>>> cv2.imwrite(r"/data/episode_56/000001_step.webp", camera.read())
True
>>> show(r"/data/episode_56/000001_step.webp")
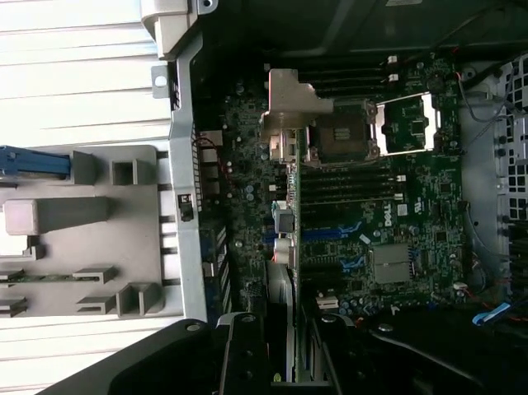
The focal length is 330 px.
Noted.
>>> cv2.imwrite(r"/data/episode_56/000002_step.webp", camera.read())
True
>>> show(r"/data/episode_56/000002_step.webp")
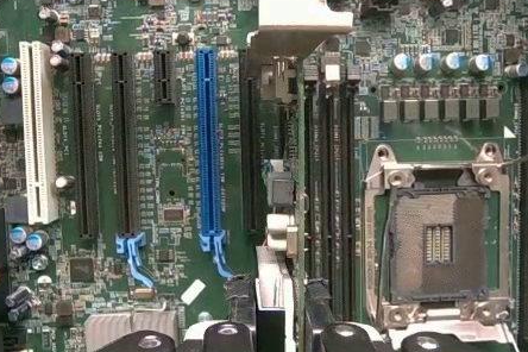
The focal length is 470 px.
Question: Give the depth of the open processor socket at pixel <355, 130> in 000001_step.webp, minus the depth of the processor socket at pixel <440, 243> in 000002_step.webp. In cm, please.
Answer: 13.9 centimetres.

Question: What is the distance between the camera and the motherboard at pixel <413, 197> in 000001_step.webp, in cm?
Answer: 38.6 centimetres.

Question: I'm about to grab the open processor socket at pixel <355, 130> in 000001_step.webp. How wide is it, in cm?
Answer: 7.5 centimetres.

